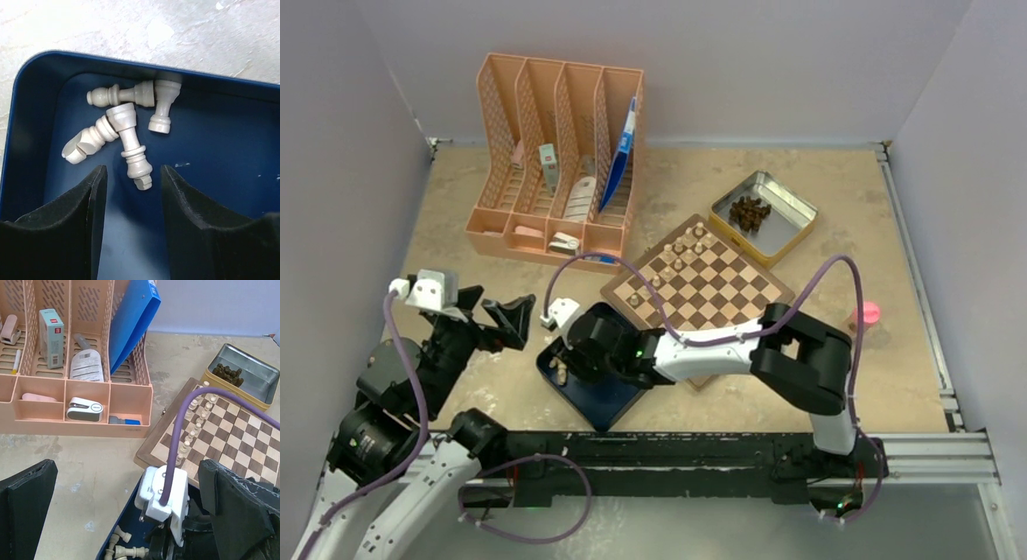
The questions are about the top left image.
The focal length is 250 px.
1. Tell me the along-axis distance from the gripper's tips to the dark blue tray near <27, 87>.
1) 1.6 centimetres
2) 3.5 centimetres
1) 1.6 centimetres
2. Give the horizontal offset in the image from the fingertips to the dark blue tray near <27, 87>.
1) 5.1 centimetres to the left
2) 5.1 centimetres to the right
1) 5.1 centimetres to the left
